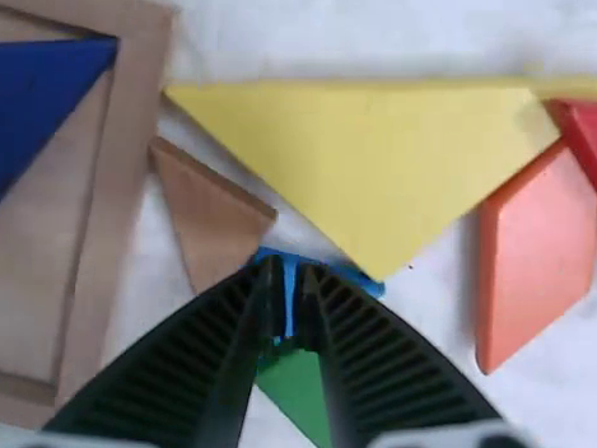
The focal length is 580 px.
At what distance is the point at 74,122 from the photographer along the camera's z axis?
0.140 metres

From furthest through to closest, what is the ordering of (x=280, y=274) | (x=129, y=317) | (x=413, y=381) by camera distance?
1. (x=129, y=317)
2. (x=280, y=274)
3. (x=413, y=381)

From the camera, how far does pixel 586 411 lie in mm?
168

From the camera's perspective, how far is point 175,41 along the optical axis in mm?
131

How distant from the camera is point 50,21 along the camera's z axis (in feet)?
0.432

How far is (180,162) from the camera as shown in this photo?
0.134 meters

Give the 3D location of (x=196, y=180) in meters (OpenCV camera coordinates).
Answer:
(-0.024, -0.010, 0.135)

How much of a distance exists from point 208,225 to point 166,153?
0.020 meters

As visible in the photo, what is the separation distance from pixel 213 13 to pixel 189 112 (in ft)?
0.076

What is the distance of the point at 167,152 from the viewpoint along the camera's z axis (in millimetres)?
135

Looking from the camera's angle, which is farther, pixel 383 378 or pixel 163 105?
pixel 163 105

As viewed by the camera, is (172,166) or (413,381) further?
(172,166)

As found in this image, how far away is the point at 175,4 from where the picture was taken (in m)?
0.128

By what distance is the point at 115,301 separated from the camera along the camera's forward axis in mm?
160

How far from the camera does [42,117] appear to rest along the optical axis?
138 mm

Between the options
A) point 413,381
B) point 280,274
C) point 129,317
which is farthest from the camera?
point 129,317

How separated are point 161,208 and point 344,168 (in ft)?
0.164

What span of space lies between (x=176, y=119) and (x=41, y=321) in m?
0.073

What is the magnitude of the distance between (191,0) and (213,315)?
70 mm

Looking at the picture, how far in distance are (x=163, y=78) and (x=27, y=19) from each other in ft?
0.114

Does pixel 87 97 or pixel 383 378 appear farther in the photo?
pixel 87 97

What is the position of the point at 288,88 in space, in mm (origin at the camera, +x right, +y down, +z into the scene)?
(-2, -30, 127)

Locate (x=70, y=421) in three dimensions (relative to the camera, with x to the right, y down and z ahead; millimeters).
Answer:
(-33, 29, 86)
